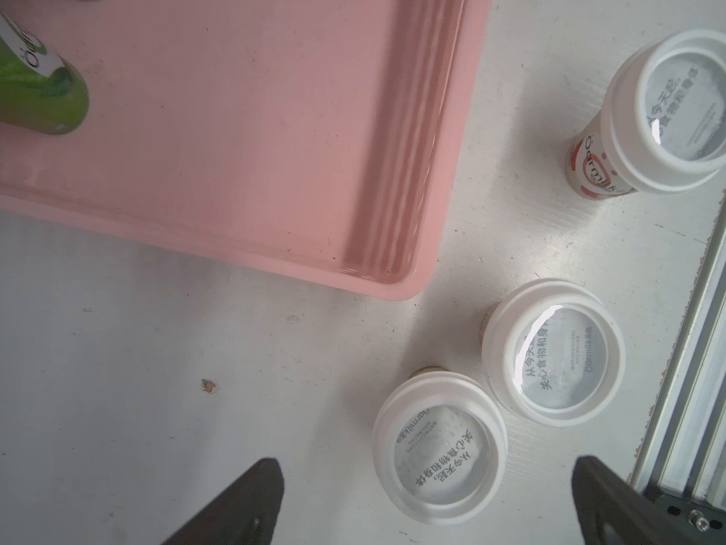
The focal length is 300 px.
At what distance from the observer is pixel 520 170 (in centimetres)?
21.0

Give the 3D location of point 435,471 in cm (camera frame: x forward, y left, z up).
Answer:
(15.1, -3.8, -9.8)

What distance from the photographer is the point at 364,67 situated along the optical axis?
22.3cm

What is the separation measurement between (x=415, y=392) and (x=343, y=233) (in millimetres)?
117

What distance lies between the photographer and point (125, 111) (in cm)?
24.3

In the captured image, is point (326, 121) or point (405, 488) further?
point (326, 121)

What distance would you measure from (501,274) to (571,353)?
0.082 meters

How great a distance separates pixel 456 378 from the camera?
156 millimetres

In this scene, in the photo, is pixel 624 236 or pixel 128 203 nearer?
pixel 624 236

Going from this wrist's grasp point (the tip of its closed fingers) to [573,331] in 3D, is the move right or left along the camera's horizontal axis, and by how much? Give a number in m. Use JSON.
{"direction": "right", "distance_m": 0.091}

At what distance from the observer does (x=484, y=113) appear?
0.701 ft

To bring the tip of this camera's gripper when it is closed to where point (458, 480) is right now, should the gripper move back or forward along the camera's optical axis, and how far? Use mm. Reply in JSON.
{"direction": "forward", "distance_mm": 58}

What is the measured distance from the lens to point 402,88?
22.0 cm

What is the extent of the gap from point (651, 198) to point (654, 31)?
11.1 cm

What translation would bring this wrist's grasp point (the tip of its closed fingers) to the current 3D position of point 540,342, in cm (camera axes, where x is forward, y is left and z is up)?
(4.9, -7.4, 2.3)

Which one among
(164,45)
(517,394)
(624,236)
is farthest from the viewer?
(164,45)

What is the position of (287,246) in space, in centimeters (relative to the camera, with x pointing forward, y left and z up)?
(22.9, 5.1, 1.6)

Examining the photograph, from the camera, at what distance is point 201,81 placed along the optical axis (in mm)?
237

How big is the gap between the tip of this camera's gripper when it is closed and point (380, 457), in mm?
68

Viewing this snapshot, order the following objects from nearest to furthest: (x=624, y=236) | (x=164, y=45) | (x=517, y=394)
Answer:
(x=517, y=394) → (x=624, y=236) → (x=164, y=45)

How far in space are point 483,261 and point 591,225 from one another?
0.083 m

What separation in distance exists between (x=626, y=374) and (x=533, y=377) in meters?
0.130

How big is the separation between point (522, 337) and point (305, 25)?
0.239 meters

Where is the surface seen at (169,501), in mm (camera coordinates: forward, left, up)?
(243, 142, -160)

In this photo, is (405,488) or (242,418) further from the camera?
(242,418)

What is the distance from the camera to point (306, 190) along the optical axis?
22.8 cm

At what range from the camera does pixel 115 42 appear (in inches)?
9.61
